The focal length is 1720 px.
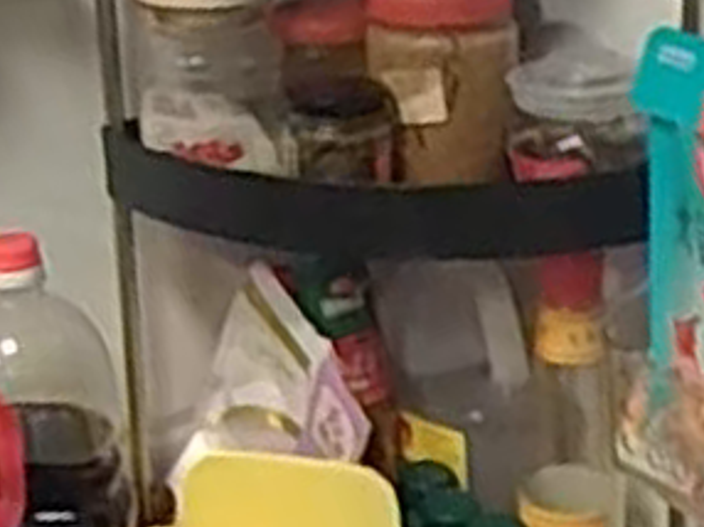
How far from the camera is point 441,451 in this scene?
3.588ft

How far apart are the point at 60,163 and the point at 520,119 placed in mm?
308

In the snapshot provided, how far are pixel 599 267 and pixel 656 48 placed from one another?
8.86 inches

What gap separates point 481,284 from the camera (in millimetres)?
1086

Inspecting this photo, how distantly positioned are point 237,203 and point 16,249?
0.420 ft

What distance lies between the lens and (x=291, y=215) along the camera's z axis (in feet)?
3.13

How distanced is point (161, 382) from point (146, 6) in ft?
0.97

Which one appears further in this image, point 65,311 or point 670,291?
point 65,311

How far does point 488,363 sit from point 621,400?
21.5 centimetres

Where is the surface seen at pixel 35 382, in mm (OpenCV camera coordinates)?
(-188, 71, 1024)

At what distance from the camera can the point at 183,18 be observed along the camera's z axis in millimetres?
991

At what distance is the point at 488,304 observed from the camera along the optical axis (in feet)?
3.56

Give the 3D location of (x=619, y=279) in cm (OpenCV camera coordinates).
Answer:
(16.0, 0.9, 103.3)

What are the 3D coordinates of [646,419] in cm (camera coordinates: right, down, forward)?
(14.8, 7.8, 87.2)

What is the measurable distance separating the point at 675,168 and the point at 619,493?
1.062 ft

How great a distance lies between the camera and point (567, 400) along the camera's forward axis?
1092 millimetres

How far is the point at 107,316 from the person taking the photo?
3.824 feet

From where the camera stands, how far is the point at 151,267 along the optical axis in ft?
3.62

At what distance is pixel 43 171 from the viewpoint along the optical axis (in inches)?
43.08

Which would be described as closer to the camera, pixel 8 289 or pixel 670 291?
pixel 670 291
